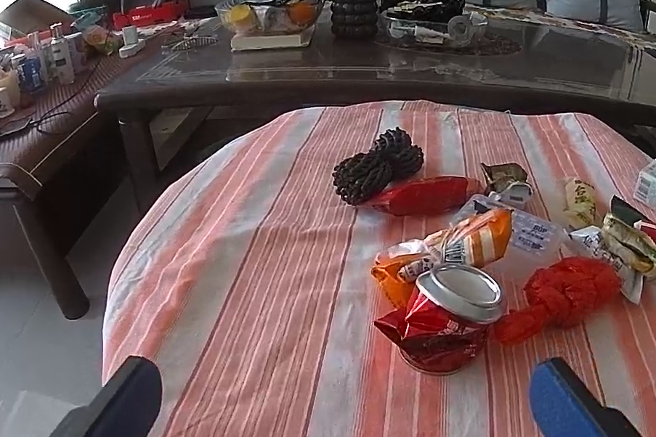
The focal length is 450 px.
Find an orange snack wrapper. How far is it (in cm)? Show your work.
Location: (479, 240)
Edges: (380, 285), (511, 218)
Size in pixels = √((511 - 380)² + (285 - 218)²) = 147 px
Actual size ≈ 10.8 cm
Depth = focal length · actual size / size in pixels = 450 · 10.8 / 147 = 33.1 cm
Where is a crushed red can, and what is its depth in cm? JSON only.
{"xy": [442, 329], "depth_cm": 25.8}
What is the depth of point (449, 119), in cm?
60.2
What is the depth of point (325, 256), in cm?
37.3
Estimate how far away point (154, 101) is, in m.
0.703
